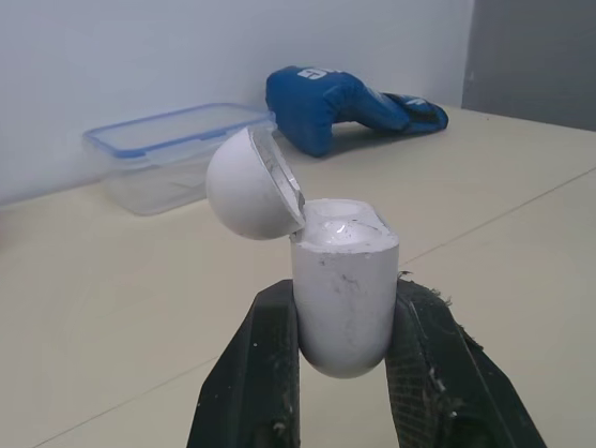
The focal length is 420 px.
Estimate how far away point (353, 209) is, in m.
0.083
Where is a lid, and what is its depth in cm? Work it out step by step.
Pixel: (246, 185)
Endpoints: (226, 140), (276, 237)
Apparent span = √((276 - 226)² + (237 - 140)²) = 109 px
True span ≈ 2.0 cm
Depth = focal length × true span / apparent span = 420 × 2.0 / 109 = 7.7 cm
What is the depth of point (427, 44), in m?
0.807
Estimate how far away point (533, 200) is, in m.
0.436
